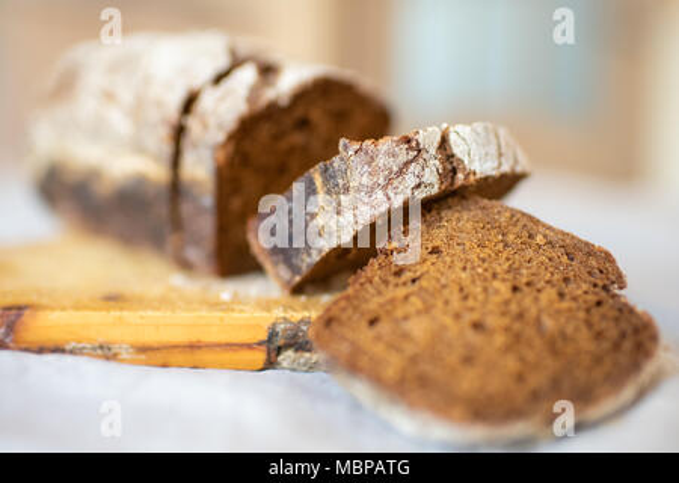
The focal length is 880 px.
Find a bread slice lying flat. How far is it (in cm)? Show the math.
Pixel: (489, 329)
Opposite edges: (311, 326), (655, 329)
Size in pixels = sqrt((655 - 311)^2 + (329 - 326)^2) = 344 px
Real size ≈ 10.1 cm
Distance from the camera = focal length * real size / size in pixels = 880 * 10.1 / 344 = 25.8 cm
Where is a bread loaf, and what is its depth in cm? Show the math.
Pixel: (187, 138)
Opposite edges: (30, 156), (387, 113)
Size in pixels = sqrt((387 - 30)^2 + (156 - 113)^2) = 360 px
Real size ≈ 16.4 cm
Distance from the camera = focal length * real size / size in pixels = 880 * 16.4 / 360 = 40.1 cm
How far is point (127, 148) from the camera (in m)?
0.414
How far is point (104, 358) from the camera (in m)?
0.305
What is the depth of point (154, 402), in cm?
27.2
